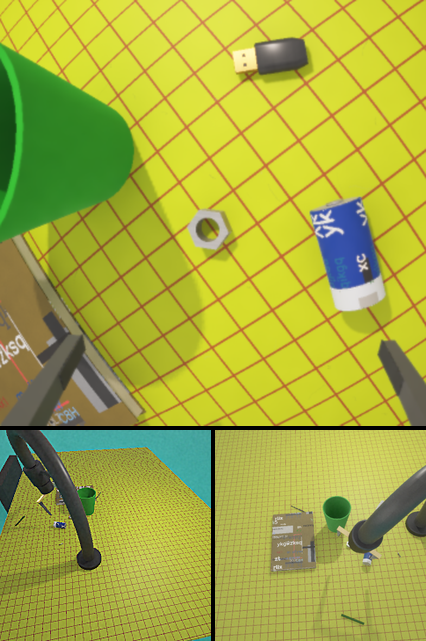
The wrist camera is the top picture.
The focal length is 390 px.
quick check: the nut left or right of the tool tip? Left.
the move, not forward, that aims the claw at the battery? Right: 5.2 cm and up: 1.4 cm.
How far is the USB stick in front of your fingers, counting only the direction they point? Around 9.4 cm.
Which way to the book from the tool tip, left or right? Left.
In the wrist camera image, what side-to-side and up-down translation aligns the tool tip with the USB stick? Right: 2.0 cm and up: 10.1 cm.
